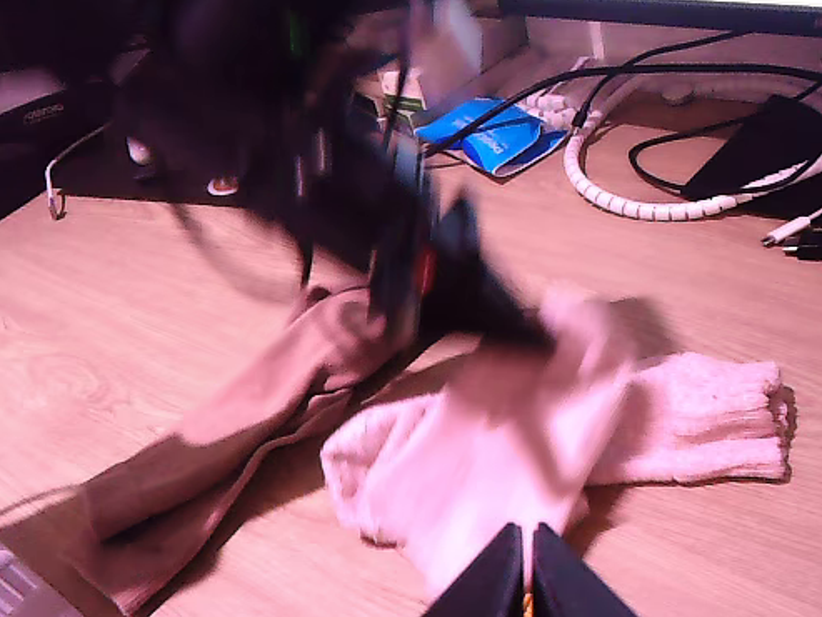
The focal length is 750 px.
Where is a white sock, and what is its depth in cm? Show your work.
Location: (472, 467)
Edge pixels: (330, 500), (729, 362)
Size in the image = sqrt((729 - 330)^2 + (500 - 362)^2) = 422 px
Real size ≈ 22.0 cm
Depth = focal length * real size / size in the image = 750 * 22.0 / 422 = 39.1 cm
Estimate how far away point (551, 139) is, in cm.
64.4
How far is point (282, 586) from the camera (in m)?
0.38
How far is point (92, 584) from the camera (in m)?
0.40
